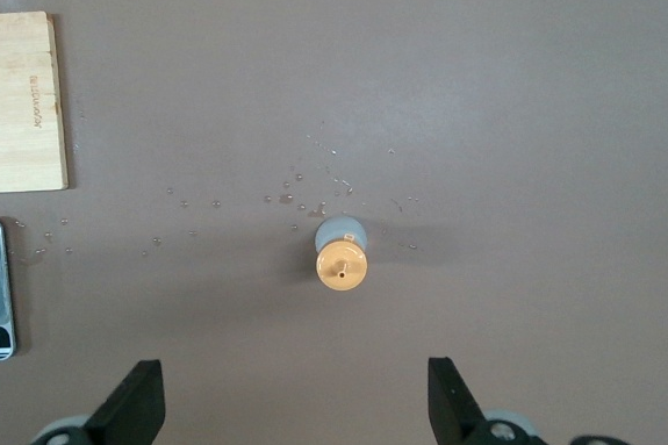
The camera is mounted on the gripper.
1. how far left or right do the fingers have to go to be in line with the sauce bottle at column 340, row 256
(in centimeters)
Right: 2.8 cm
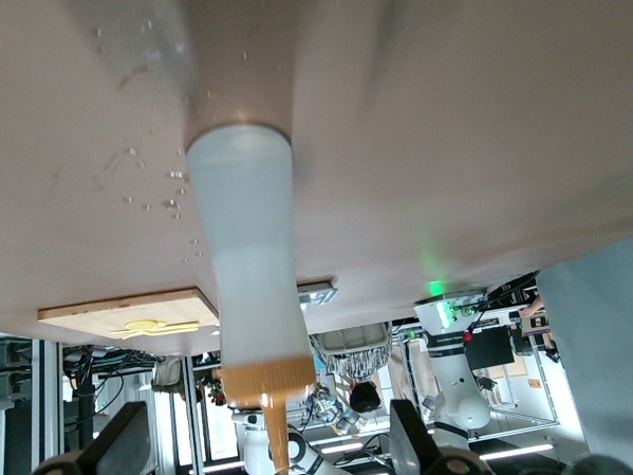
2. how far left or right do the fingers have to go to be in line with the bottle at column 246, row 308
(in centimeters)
Left: 1.6 cm
